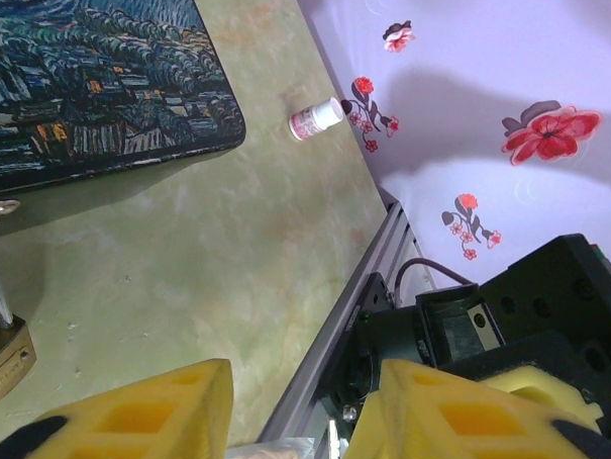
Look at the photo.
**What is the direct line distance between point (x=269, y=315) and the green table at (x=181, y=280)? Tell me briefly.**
About 8.5 cm.

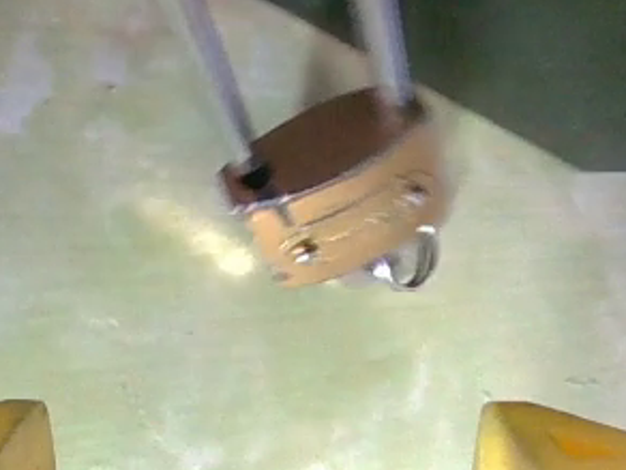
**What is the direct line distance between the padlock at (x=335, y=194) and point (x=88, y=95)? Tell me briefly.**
About 4.0 cm.

